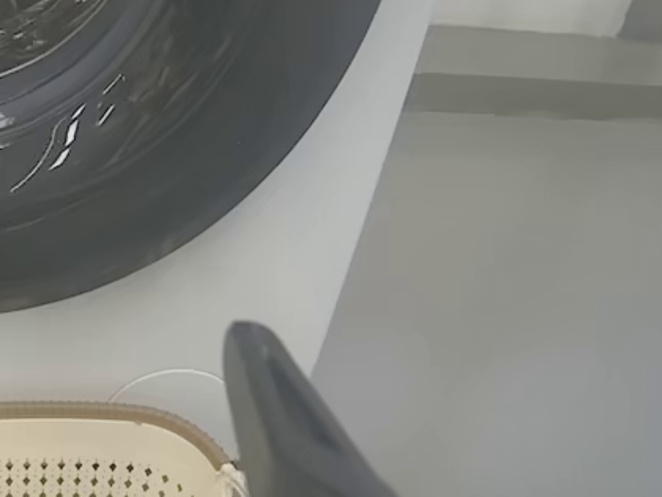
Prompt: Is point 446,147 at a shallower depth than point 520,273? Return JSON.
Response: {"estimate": false}

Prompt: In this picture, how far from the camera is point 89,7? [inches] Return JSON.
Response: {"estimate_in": 16.1}

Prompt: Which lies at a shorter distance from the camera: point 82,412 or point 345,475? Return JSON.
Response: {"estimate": "point 345,475"}

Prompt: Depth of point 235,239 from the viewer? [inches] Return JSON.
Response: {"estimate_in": 19.8}

